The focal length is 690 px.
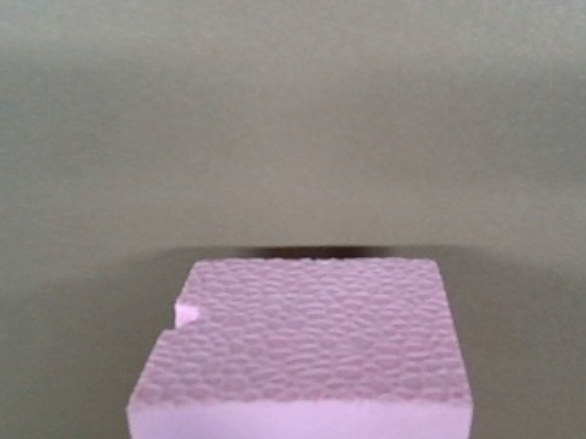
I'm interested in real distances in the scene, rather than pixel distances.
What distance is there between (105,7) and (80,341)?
0.09 meters

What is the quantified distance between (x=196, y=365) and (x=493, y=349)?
0.10m

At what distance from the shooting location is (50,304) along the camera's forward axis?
0.20 metres

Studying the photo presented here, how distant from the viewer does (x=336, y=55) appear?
0.570 feet

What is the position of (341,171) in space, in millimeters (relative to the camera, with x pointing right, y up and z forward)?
(13, 13, 182)

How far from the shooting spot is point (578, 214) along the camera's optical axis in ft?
0.60

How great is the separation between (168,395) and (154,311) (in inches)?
3.12

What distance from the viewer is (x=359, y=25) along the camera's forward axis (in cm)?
17.1

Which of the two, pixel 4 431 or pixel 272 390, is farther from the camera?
pixel 4 431

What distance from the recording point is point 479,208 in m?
0.18

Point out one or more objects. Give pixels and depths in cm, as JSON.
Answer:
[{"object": "pink block", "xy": [299, 374], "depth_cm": 12.3}]

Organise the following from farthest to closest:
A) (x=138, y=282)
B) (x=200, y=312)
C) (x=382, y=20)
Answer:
(x=138, y=282), (x=382, y=20), (x=200, y=312)

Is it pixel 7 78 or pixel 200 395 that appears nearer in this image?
pixel 200 395

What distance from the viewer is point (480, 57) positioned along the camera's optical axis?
17.2 cm

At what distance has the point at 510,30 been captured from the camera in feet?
0.56

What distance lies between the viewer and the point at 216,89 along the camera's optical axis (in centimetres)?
17.7

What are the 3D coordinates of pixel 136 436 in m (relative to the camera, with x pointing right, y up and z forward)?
(-0.027, -0.038, 0.120)

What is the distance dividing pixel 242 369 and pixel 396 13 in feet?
0.32
